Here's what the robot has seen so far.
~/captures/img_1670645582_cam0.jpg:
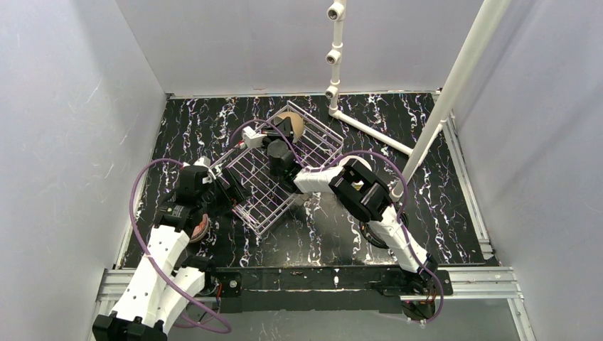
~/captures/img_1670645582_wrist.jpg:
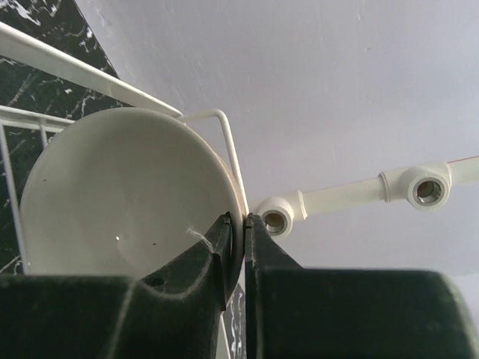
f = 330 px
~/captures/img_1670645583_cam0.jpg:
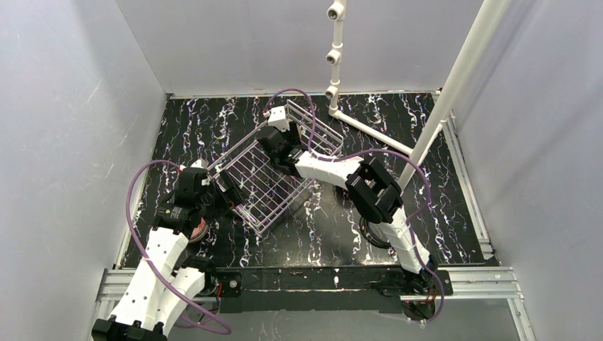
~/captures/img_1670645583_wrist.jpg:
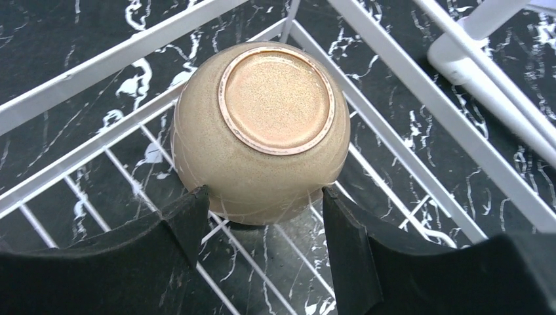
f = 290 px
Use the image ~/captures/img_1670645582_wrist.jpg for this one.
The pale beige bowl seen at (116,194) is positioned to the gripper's left.
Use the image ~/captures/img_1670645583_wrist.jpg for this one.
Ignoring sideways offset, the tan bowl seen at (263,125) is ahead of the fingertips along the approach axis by 1.8 cm.
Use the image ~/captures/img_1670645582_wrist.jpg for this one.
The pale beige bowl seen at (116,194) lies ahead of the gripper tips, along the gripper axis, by 1.7 cm.
